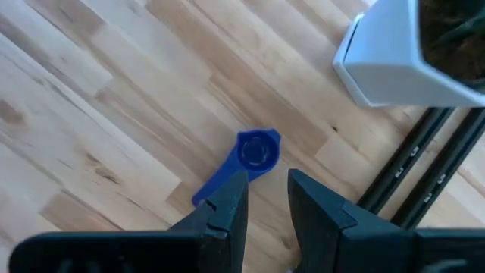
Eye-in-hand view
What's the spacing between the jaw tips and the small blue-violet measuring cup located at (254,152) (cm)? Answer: 19.4 cm
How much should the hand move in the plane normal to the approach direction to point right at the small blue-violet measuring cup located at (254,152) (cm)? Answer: 0.2 cm left / 6.8 cm down
